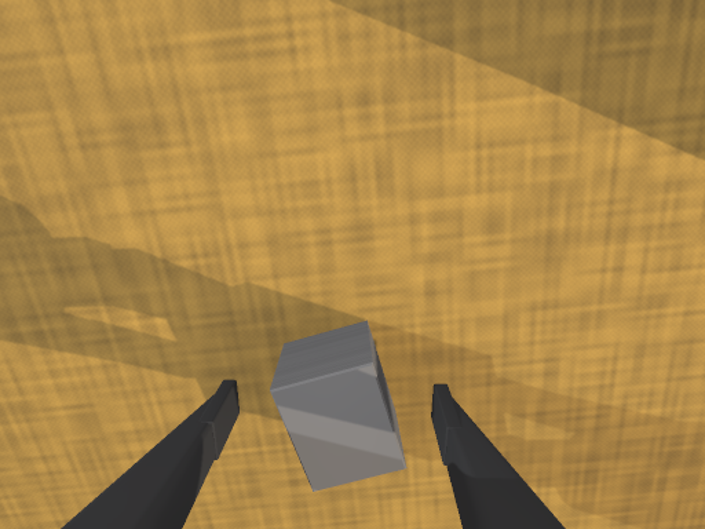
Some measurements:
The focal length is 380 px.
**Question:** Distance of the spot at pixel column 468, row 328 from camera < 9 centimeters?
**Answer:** nope

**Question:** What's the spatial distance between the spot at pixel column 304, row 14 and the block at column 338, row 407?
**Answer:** 13.0 centimeters or so.

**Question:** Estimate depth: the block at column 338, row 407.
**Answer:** Estimated at 12.8 centimeters.

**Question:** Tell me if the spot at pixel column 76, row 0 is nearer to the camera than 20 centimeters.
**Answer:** yep

